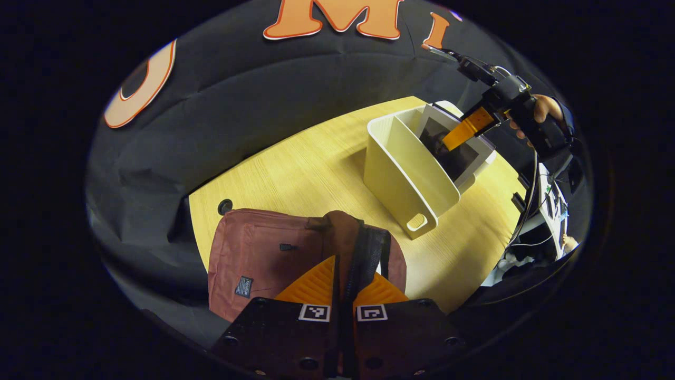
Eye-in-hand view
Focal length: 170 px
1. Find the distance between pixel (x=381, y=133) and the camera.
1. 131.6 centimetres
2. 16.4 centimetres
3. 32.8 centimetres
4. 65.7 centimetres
3. 32.8 centimetres
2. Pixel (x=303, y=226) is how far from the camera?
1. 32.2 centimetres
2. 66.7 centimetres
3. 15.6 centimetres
1. 32.2 centimetres
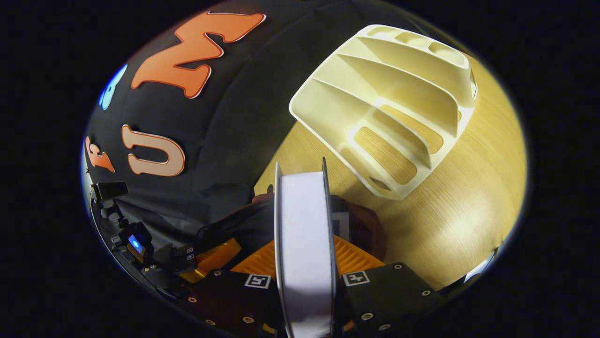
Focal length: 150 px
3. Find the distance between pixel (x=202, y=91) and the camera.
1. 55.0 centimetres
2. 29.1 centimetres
2. 29.1 centimetres
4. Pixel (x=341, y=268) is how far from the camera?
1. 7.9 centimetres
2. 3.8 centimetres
1. 7.9 centimetres
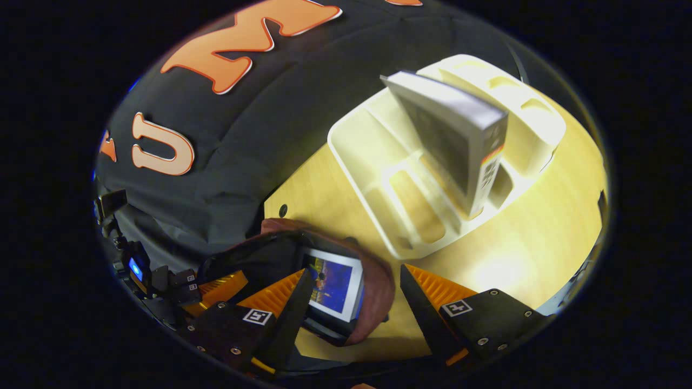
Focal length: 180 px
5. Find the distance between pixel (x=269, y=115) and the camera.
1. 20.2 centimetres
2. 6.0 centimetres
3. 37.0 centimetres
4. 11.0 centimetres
3. 37.0 centimetres
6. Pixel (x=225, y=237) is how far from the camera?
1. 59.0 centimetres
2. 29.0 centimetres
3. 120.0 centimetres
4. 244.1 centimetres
1. 59.0 centimetres
